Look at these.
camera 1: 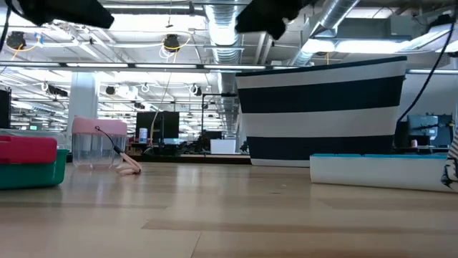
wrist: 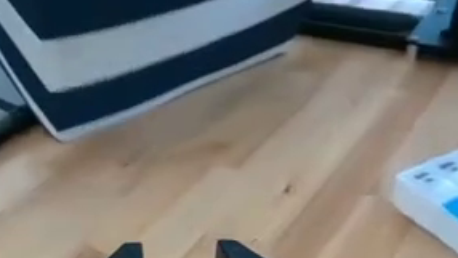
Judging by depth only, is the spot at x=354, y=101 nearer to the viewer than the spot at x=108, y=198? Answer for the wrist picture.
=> No
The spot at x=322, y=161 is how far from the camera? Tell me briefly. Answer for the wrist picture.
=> Maybe 519 mm.
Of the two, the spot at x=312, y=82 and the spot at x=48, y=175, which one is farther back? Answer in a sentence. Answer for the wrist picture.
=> The spot at x=312, y=82 is further.
